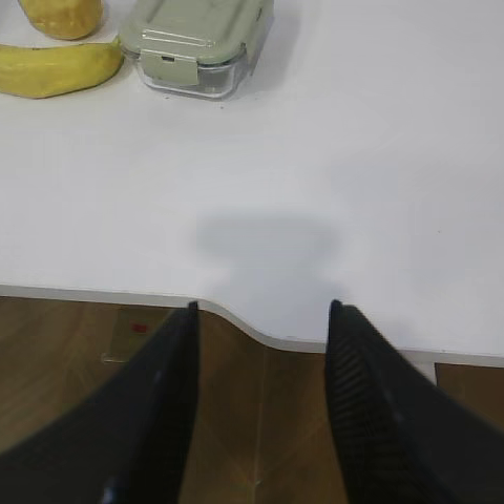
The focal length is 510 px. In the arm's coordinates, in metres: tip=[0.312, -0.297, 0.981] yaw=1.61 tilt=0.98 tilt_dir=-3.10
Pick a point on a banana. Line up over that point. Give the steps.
Banana: pixel (26, 68)
Going straight down, the gripper lands at: (256, 465)
Offset right in the picture ≈ -0.183 m
Offset up in the picture ≈ 0.296 m
Picture right, in the arm's axes = (cos(yaw), sin(yaw)) = (cos(1.61), sin(1.61)) = (-0.039, 0.999)
Picture up, in the arm's axes = (-sin(yaw), cos(yaw)) = (-0.999, -0.039)
Move = offset right × picture right + offset up × picture up = -0.183 × (-0.039, 0.999) + 0.296 × (-0.999, -0.039) = (-0.289, -0.194) m
New position = tip + move = (0.312, -0.297) + (-0.289, -0.194) = (0.023, -0.491) m
Length of the move = √((-0.289)² + (-0.194)²) = 0.348 m
Lined up to begin with (within 0.02 m)? 0.348 ≥ 0.02, so no
